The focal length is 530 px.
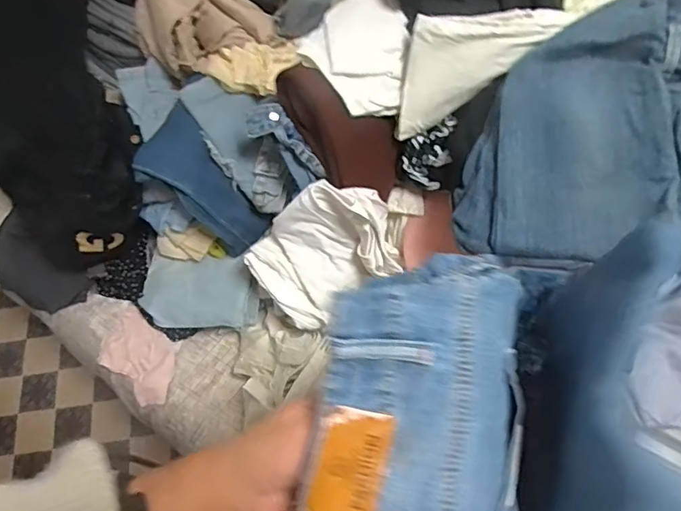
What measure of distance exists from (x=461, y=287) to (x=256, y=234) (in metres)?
0.531

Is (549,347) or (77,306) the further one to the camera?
(77,306)

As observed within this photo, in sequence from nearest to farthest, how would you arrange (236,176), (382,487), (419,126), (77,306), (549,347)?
(382,487), (549,347), (419,126), (236,176), (77,306)

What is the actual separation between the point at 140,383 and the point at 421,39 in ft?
2.219

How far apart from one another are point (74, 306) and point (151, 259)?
17.6cm

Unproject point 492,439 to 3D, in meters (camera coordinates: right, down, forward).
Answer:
(0.084, 0.102, 0.296)

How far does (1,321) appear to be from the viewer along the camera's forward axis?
4.530 feet

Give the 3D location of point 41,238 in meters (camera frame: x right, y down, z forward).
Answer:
(-0.514, -0.029, 0.885)

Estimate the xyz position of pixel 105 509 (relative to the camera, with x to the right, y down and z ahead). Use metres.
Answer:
(-0.133, 0.144, 0.290)

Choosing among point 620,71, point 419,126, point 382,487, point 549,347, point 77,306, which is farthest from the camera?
point 77,306

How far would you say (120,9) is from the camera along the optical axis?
2.939 feet

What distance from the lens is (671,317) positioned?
612 millimetres

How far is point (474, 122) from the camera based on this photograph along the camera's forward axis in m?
0.633

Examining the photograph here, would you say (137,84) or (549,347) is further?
(137,84)

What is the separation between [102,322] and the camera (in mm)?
925

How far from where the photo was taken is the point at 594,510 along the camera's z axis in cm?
27.9

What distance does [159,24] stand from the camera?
30.94 inches

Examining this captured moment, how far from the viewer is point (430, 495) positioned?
10.95 inches

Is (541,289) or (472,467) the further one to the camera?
(541,289)

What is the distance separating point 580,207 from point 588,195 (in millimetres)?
13

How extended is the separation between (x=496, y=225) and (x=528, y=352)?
213 mm

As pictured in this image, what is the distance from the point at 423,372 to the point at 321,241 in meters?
0.420

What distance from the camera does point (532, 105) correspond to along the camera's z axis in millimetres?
556
